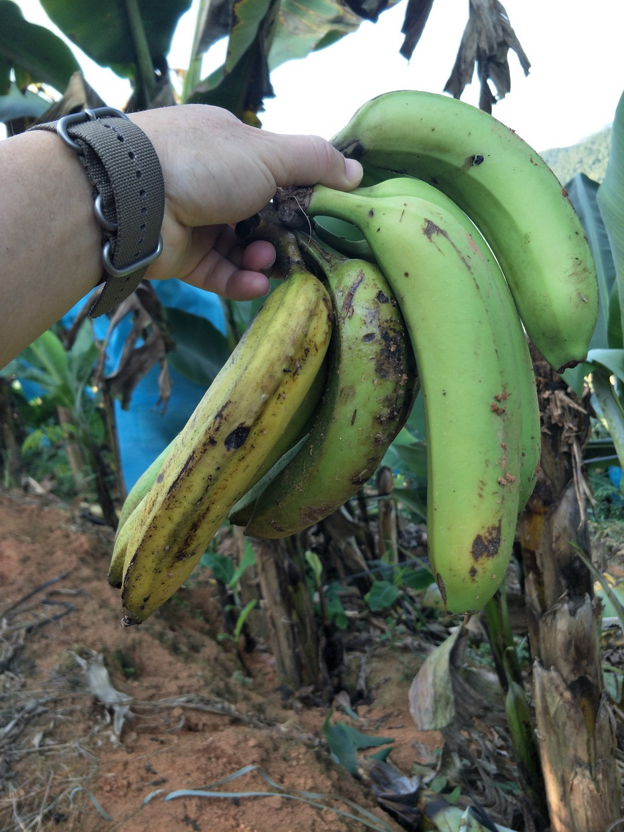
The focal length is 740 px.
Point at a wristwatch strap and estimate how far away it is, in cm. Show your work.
Pixel: (118, 196)
Edge pixels: (101, 107), (135, 289)
Span in pixels = sqrt((135 - 101)**2 + (289 - 107)**2) = 185 px
Physical span ~ 8.1 cm
Distance from the camera = focal length * physical span / span in pixels = 740 * 8.1 / 185 = 32.4 cm
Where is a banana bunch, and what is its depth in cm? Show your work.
Pixel: (380, 348)
Edge pixels: (134, 623), (538, 157)
Span in pixels = sqrt((538 - 134)**2 + (623 - 157)**2) = 617 px
Physical span ~ 25.9 cm
Distance from the camera = focal length * physical span / span in pixels = 740 * 25.9 / 617 = 31.1 cm
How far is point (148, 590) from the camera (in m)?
0.306
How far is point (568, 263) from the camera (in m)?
0.310
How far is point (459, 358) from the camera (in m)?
0.295
